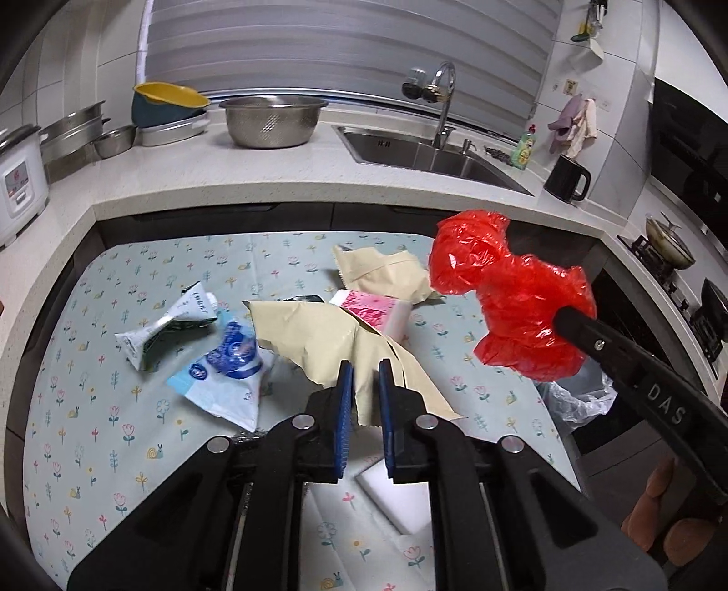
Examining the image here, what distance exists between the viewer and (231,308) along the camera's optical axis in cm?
31.5

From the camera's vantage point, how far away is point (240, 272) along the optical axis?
0.360 metres

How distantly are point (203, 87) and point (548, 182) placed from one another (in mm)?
1314

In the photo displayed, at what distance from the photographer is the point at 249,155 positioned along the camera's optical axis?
51.5 cm

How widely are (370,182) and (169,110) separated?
607mm

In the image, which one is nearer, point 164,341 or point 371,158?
point 164,341

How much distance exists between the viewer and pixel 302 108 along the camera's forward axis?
1.661 ft

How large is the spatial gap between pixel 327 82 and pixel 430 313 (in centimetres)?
91.2

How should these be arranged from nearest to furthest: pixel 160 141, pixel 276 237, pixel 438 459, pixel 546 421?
pixel 438 459 → pixel 546 421 → pixel 276 237 → pixel 160 141

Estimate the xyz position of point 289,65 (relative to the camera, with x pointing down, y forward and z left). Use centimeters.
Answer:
(-79.0, 69.8, 26.0)

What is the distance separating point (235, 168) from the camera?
456mm

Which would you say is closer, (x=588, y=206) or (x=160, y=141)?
(x=160, y=141)

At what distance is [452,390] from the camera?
28.5 centimetres

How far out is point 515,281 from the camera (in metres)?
0.145

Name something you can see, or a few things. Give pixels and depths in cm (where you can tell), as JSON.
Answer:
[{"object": "blue-white pouch", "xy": [227, 368], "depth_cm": 20.9}, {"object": "white sponge block", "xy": [396, 496], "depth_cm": 17.5}, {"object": "pink packet", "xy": [373, 312], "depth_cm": 28.7}, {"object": "beige paper wrapper", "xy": [319, 332], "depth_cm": 14.6}, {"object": "stove", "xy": [657, 267]}, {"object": "twisted white tube wrapper", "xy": [168, 323], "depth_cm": 21.8}]

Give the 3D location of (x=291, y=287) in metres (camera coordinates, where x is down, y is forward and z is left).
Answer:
(-0.010, 0.356, 0.096)

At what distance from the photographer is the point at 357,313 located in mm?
284

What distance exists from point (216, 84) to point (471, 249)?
103.6cm
